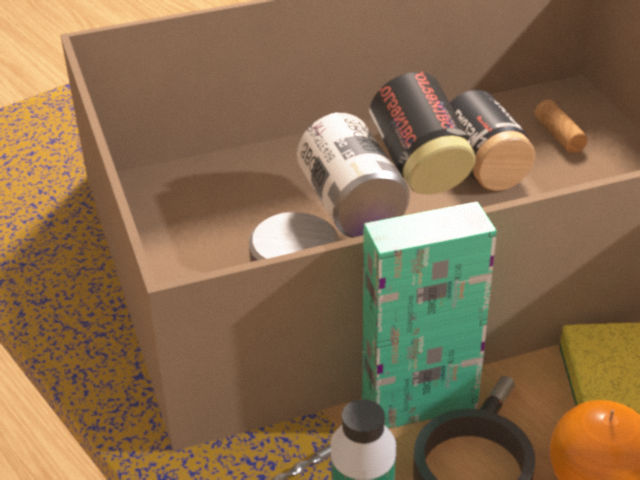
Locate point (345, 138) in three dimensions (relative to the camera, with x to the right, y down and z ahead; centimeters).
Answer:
(2.3, -9.3, 99.9)

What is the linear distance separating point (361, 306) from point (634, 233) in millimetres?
241

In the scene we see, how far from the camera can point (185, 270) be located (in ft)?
3.41

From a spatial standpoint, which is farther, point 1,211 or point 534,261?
point 1,211

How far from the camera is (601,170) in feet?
3.79

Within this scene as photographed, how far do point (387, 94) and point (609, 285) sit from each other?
262 mm

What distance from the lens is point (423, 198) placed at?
112.1 cm

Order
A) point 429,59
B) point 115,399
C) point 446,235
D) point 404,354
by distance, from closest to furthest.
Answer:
point 446,235 < point 404,354 < point 115,399 < point 429,59

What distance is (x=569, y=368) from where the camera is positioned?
0.92 meters

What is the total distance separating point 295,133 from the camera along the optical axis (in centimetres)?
121.6

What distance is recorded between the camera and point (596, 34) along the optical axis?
1.25 metres

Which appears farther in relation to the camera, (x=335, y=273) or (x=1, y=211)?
(x=1, y=211)

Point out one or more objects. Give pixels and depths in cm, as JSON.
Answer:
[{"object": "bottle", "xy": [363, 444], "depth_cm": 76.2}, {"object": "battery", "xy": [498, 394], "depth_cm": 89.3}]

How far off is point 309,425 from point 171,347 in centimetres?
15.2

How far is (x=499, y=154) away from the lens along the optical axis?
109.1 cm

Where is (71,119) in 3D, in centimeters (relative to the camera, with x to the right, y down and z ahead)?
(-28.5, -13.8, 125.5)

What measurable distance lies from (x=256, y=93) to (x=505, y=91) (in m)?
0.31

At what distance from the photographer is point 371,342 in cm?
83.7
